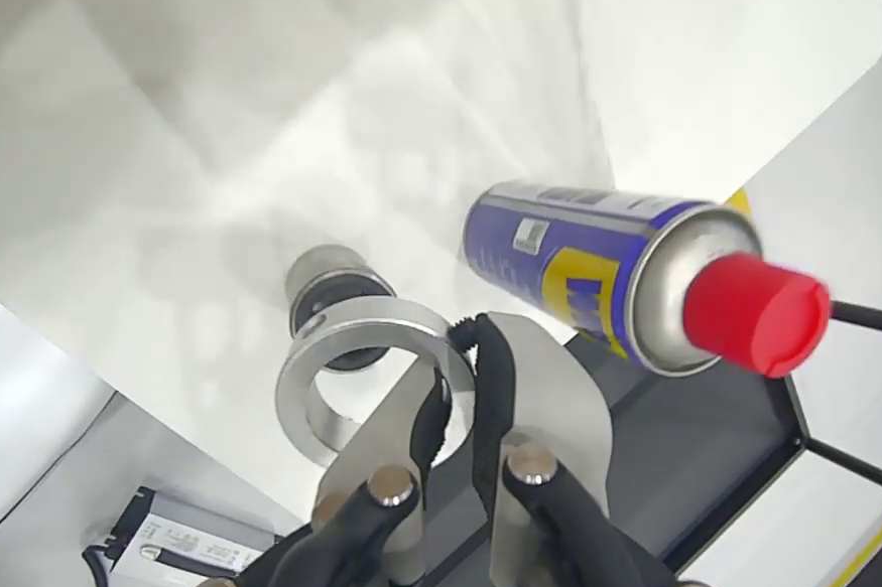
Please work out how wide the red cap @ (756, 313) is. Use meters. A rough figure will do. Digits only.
0.04

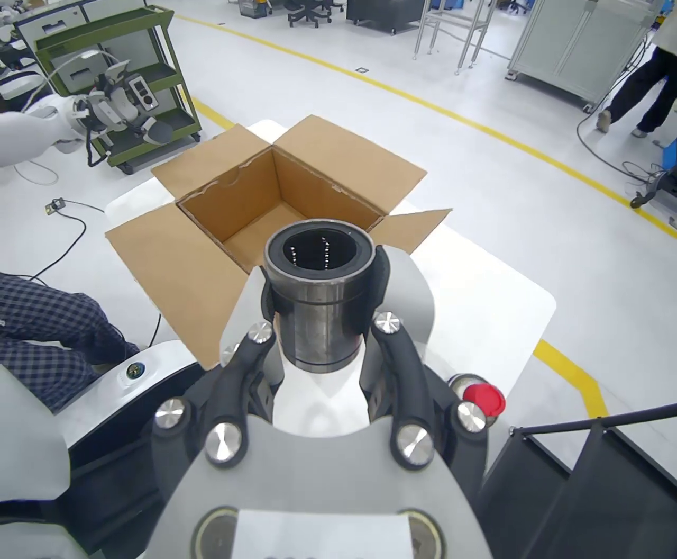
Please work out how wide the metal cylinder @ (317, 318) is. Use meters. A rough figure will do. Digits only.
0.04

